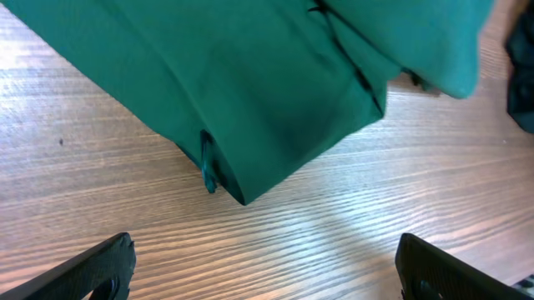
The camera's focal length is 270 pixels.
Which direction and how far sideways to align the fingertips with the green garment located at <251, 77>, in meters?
Left by 0.012 meters.
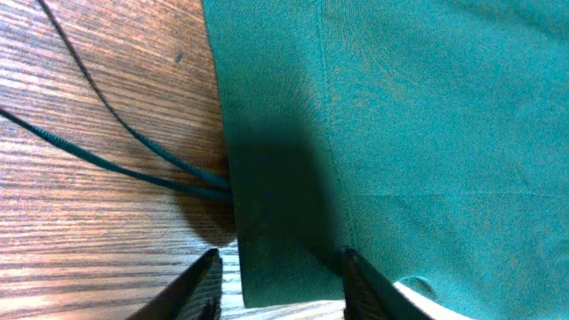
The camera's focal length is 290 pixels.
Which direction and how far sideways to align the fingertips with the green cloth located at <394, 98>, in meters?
Right by 0.049 meters.
